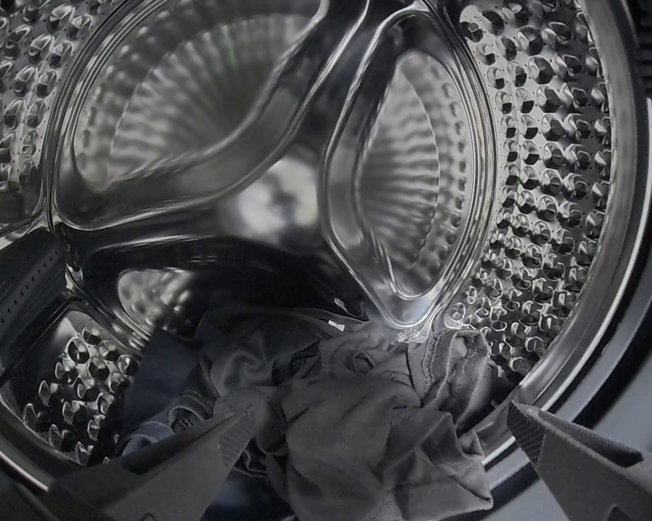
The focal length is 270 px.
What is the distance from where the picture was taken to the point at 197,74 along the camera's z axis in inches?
7.52

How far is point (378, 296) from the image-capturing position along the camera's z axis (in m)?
0.319

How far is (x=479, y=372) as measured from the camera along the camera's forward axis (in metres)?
0.128

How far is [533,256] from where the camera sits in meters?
0.225

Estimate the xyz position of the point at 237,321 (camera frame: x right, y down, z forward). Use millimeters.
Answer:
(-75, 50, 219)

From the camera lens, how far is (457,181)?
12.84 inches

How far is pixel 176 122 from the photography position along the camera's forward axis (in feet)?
0.667

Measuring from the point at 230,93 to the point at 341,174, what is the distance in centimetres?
11.9

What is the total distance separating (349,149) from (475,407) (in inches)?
8.92

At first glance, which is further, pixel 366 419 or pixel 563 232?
pixel 563 232

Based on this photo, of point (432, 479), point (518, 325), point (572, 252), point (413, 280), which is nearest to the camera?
point (432, 479)

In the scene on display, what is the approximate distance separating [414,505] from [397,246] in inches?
10.81

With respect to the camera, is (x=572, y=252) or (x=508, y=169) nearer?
(x=572, y=252)

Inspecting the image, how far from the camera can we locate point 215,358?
0.620 feet

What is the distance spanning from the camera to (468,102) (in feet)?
0.847

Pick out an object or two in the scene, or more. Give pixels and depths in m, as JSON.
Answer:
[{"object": "clothes", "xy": [345, 488], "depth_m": 0.106}]

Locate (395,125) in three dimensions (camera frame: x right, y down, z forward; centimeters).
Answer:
(6.8, -14.2, 25.6)

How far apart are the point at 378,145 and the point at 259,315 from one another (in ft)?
0.641
